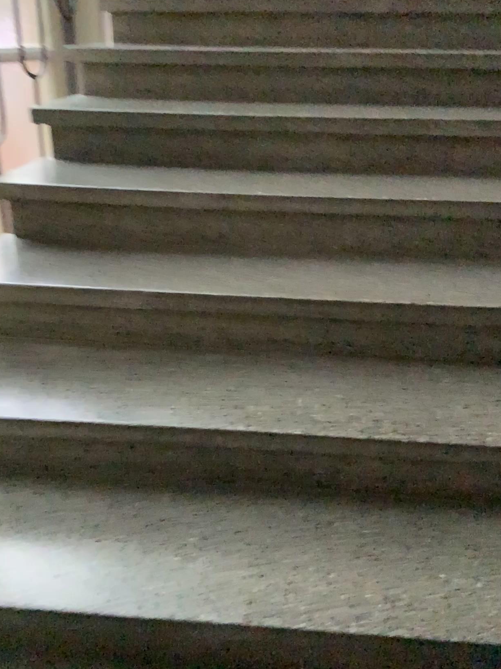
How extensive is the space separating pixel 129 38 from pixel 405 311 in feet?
5.46

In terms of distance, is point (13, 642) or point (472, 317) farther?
point (472, 317)

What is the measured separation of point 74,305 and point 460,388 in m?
0.91

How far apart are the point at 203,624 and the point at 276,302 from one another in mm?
698

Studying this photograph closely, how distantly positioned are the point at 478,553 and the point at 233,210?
1.01 meters

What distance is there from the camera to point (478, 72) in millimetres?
2095

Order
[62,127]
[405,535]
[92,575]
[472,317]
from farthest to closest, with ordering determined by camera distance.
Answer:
[62,127]
[472,317]
[405,535]
[92,575]

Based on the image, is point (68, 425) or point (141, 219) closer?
point (68, 425)

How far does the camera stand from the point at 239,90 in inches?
86.7

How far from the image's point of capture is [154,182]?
1.77 metres

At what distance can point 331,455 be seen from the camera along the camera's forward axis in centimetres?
128

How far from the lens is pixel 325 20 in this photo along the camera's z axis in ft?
7.68

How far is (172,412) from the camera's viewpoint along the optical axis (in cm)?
131

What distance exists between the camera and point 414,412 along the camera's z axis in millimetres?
1312

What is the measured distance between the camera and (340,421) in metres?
1.28

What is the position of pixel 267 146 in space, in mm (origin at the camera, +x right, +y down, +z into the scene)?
(52, -574, 1961)

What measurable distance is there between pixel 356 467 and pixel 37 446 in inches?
25.8

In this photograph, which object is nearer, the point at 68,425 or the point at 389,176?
the point at 68,425

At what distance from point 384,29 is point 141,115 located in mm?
922

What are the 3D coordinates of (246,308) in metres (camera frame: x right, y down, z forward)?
(-0.01, -0.06, 1.50)

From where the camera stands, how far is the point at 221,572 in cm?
113

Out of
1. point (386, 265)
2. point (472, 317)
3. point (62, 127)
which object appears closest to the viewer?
point (472, 317)

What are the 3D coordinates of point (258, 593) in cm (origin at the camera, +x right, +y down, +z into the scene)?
(1, 43, 109)
